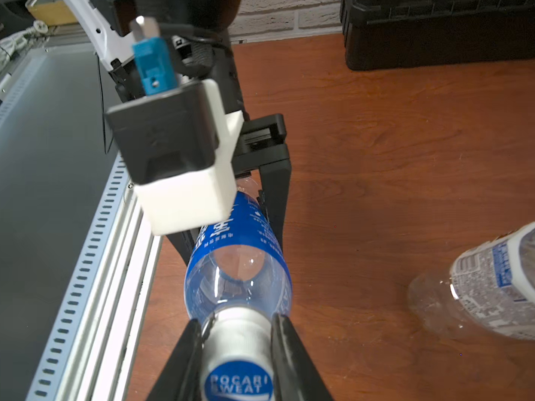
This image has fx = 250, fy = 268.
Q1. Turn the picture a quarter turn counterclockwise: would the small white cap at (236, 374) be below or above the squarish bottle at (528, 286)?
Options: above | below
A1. below

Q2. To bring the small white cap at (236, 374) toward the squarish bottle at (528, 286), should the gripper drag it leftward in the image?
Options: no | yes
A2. no

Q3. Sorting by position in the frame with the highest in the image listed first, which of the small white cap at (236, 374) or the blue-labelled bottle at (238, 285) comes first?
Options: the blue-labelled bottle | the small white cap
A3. the blue-labelled bottle

